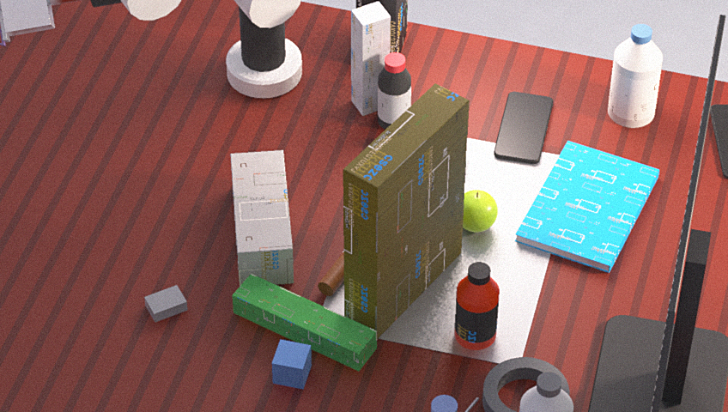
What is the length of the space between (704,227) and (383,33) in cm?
53.5

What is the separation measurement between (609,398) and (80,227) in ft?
2.573

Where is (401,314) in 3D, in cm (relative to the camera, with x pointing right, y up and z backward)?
(5.1, -14.7, -275.2)

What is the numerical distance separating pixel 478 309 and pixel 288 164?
444mm

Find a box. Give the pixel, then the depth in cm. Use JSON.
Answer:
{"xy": [305, 322], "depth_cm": 269.7}

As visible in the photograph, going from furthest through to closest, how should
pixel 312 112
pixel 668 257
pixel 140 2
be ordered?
pixel 312 112
pixel 668 257
pixel 140 2

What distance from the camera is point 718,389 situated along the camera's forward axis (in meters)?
2.654

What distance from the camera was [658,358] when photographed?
8.826 ft

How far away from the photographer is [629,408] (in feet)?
8.633

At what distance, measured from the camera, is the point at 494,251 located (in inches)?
111.57

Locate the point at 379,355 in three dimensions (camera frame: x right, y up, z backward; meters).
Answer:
(0.021, -0.199, -2.706)

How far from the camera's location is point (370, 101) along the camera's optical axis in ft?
9.880

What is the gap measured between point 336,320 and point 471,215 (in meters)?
0.263

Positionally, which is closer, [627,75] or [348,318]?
[348,318]

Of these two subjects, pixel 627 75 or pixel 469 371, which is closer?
pixel 469 371

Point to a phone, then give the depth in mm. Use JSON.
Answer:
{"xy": [523, 128], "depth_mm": 2994}

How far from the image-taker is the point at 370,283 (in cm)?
264.9

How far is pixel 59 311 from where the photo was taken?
9.052ft

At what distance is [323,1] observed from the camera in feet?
14.085
